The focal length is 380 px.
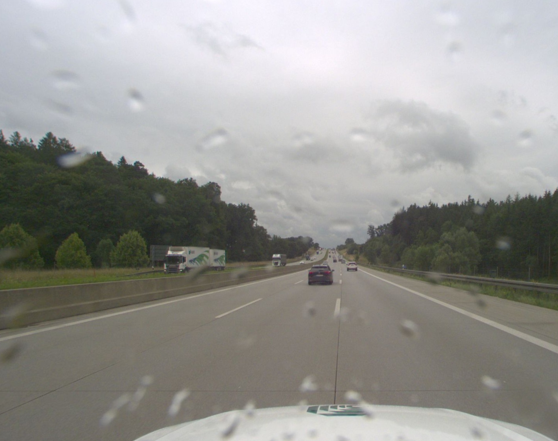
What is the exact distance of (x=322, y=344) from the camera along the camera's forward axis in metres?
6.83

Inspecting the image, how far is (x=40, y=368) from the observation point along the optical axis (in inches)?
241

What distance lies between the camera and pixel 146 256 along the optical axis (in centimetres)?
7266

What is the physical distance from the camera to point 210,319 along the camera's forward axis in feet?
35.4

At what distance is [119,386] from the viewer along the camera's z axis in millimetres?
4942

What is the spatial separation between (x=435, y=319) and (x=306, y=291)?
12.1 meters

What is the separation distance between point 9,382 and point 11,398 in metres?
0.79

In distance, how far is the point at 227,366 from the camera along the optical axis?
5.62 metres

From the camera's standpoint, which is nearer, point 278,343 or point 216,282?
point 278,343

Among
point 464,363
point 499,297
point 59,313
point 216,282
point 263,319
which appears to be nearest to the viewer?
point 464,363

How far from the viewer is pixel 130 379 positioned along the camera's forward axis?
17.5 ft

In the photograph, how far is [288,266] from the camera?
6159 centimetres

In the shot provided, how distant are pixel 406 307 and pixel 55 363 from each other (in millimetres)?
9772

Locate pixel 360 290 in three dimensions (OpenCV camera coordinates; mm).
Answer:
(4610, 3851, 20475)

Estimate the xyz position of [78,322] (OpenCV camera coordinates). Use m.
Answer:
(-5.37, 2.80, 11.02)

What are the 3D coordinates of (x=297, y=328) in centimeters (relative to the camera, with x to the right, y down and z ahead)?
(48, 251, 872)

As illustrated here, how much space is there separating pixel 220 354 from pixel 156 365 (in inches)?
39.5

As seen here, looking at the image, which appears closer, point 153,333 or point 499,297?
point 153,333

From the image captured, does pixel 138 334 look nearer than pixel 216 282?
Yes

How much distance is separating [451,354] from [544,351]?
5.19 feet

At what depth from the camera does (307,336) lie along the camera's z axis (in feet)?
25.6

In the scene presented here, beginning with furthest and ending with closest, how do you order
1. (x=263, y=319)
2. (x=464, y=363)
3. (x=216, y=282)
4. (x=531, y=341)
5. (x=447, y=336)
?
(x=216, y=282) > (x=263, y=319) > (x=447, y=336) > (x=531, y=341) > (x=464, y=363)

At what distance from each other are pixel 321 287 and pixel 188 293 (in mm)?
7804
